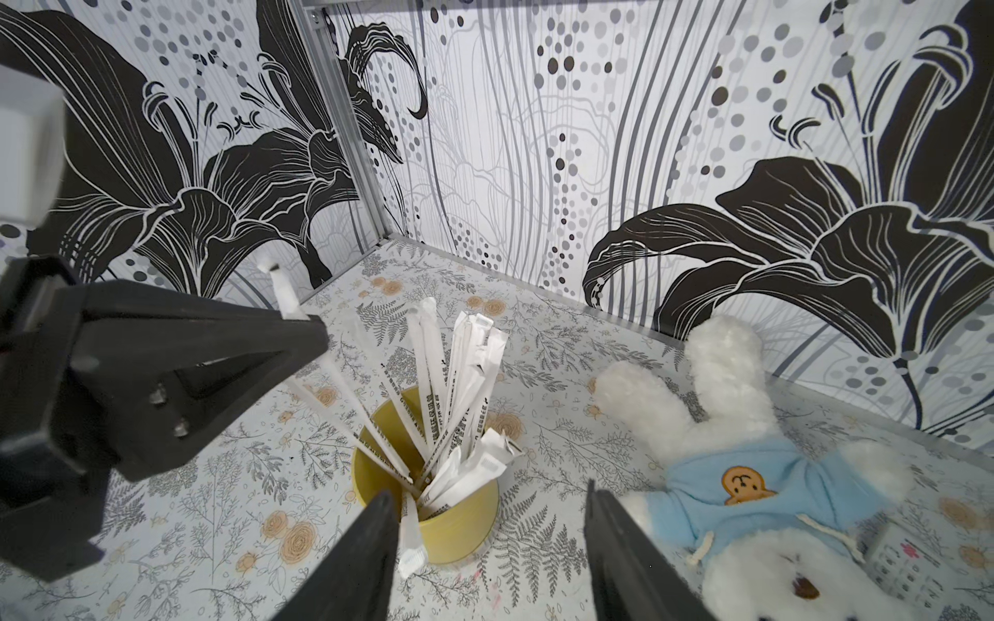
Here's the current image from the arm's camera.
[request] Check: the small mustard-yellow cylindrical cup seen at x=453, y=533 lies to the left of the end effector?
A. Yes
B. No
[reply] A. Yes
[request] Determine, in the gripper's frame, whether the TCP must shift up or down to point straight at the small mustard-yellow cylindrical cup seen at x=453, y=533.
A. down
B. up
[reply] A. down
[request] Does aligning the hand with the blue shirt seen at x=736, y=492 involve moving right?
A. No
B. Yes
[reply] B. Yes
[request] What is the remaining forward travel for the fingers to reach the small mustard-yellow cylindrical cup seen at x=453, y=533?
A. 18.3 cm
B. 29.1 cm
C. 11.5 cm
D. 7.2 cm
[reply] C. 11.5 cm
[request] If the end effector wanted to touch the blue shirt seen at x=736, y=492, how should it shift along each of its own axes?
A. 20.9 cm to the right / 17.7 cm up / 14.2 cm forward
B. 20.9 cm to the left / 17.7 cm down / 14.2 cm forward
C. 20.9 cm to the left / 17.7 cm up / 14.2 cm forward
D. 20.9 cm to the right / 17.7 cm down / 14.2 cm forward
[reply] D. 20.9 cm to the right / 17.7 cm down / 14.2 cm forward
